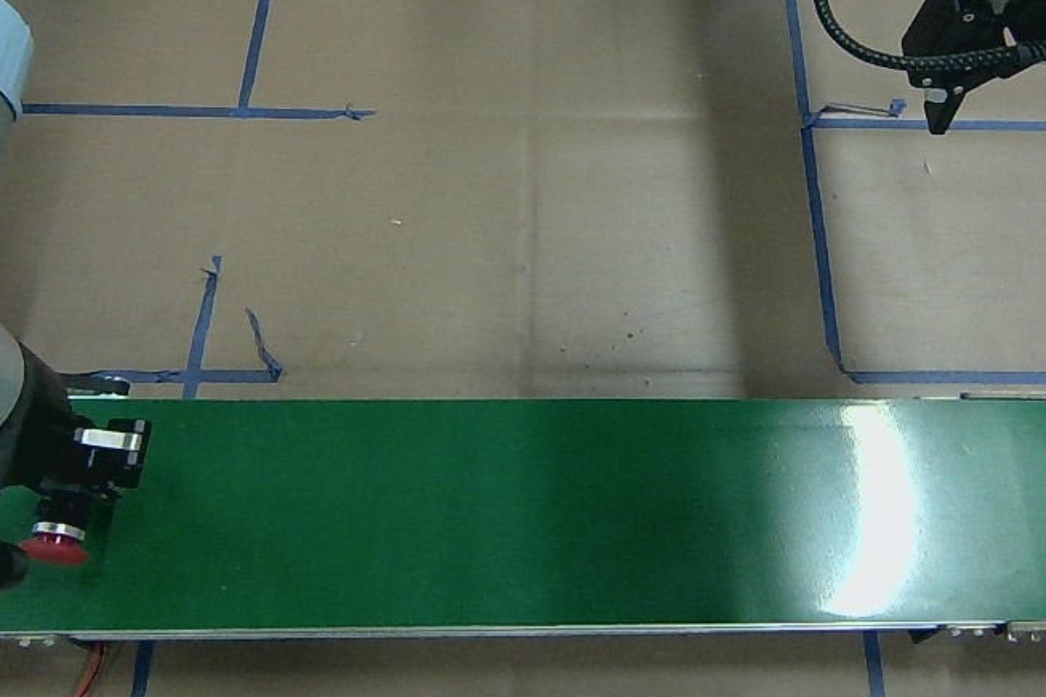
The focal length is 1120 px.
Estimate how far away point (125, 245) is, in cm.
89.6
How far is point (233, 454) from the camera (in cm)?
74.5
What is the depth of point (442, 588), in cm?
70.8
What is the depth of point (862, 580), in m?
0.72
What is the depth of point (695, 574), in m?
0.72
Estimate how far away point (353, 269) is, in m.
0.90
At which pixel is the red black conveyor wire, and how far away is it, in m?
(96, 652), 0.733 m
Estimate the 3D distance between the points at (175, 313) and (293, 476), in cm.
20.4
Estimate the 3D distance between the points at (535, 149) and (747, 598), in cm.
41.4
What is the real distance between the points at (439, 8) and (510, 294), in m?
0.30
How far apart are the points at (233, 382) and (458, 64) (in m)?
0.34
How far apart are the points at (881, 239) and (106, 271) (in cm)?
62.8
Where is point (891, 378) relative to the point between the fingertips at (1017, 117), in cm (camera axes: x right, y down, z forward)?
-0.2, 18.1, 26.6
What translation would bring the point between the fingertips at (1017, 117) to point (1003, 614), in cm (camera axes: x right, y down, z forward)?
3.3, 30.9, 11.6
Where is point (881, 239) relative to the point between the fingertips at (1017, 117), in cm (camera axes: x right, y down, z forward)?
0.6, 7.4, 33.4
